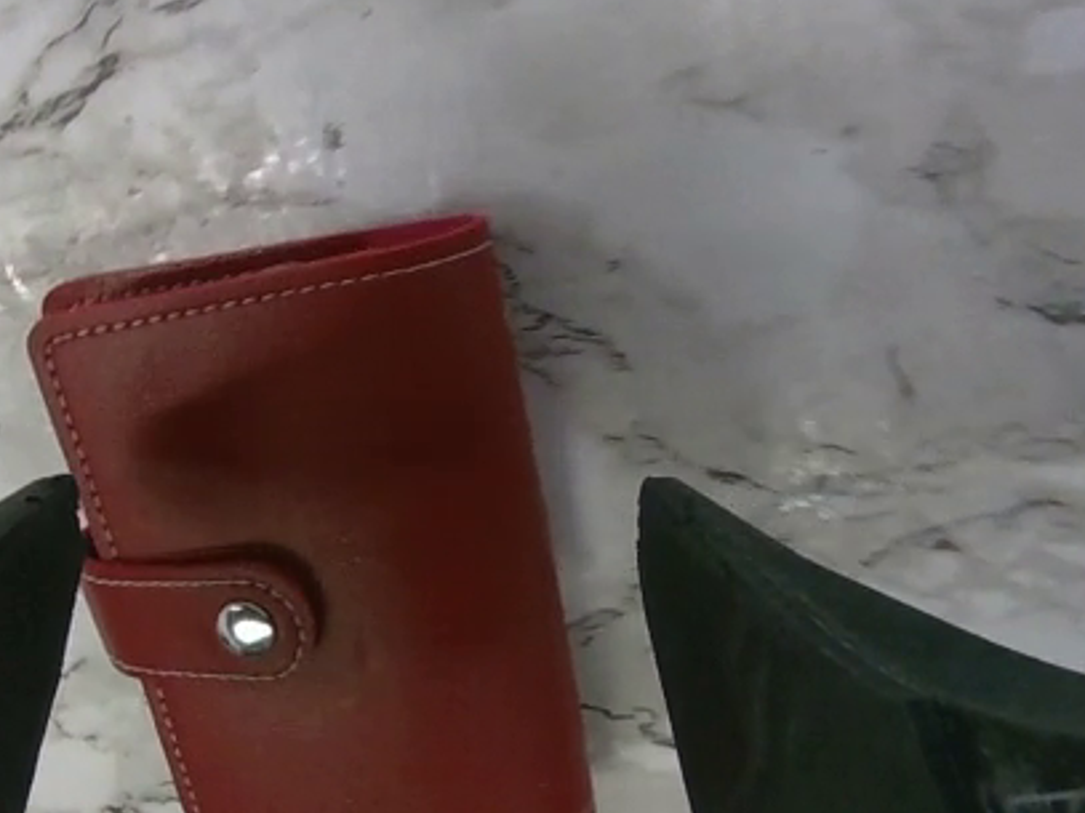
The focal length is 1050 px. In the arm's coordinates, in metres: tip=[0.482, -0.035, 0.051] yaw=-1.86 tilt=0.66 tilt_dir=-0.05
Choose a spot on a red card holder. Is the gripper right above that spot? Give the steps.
Red card holder: at (291, 422)
Spot straight below the gripper: (371, 477)
Error right in the image ≈ -0.012 m
Error up in the image ≈ 0.009 m
Image right, in the arm's axes = (cos(yaw), sin(yaw)) = (cos(-1.86), sin(-1.86)) = (-0.285, -0.958)
Image up, in the arm's axes = (-sin(yaw), cos(yaw)) = (0.958, -0.285)
Move = error right × image right + error up × image up = -0.012 × (-0.285, -0.958) + 0.009 × (0.958, -0.285) = (0.012, 0.009) m
Target = tip + move = (0.482, -0.035) + (0.012, 0.009) = (0.494, -0.026) m
Distance to move = √(0.012² + 0.009²) = 0.015 m
Lined up (within 0.02 m)? 0.015 < 0.02, so yes
